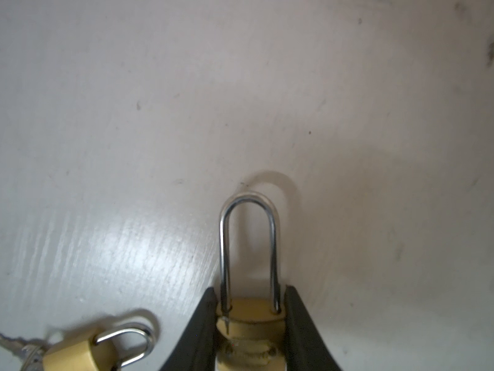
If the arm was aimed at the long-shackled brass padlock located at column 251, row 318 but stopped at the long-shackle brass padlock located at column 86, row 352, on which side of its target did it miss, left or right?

left

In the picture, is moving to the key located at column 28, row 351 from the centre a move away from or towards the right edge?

away from

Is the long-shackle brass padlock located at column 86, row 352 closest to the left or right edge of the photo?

left

